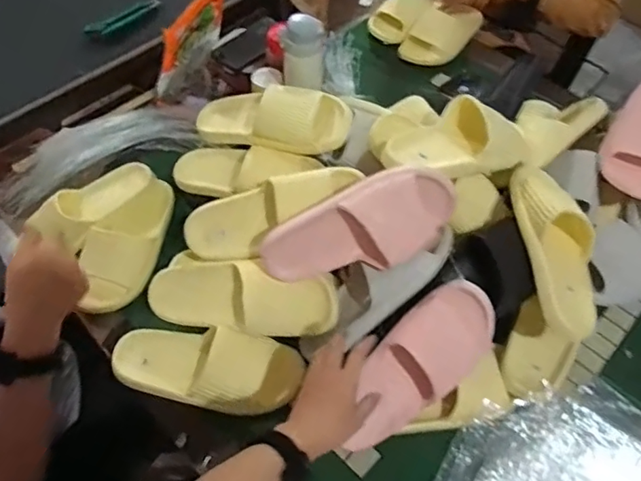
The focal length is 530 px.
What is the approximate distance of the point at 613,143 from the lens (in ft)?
2.625

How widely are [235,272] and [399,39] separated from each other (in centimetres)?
63.1

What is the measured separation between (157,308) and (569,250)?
56.4cm

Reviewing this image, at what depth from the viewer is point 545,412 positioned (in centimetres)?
67.6

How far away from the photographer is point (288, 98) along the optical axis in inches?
30.85

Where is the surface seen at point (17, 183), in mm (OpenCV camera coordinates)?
(-512, -96, 897)

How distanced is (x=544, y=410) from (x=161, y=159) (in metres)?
0.700

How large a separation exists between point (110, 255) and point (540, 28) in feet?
3.151

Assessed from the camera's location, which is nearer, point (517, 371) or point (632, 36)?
point (517, 371)

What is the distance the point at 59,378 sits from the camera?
81.2cm

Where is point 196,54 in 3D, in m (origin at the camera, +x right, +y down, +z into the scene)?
(-0.230, -0.343, 0.985)

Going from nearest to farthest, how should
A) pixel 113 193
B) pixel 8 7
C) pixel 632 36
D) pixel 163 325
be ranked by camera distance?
pixel 163 325 < pixel 113 193 < pixel 8 7 < pixel 632 36

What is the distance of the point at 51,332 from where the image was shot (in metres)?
0.594

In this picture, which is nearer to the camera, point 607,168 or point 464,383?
point 464,383

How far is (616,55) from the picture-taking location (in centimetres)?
191.5

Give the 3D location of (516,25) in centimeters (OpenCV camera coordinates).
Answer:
(41.6, -45.7, 114.3)

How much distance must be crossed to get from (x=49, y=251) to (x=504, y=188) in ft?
1.959

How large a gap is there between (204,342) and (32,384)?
0.699 feet

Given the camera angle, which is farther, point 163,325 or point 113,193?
point 113,193

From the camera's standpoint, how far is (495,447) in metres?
0.663

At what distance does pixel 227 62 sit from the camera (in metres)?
1.033

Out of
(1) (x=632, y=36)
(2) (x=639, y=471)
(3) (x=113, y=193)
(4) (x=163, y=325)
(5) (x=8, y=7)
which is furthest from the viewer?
(1) (x=632, y=36)

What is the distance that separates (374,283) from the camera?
2.292 feet
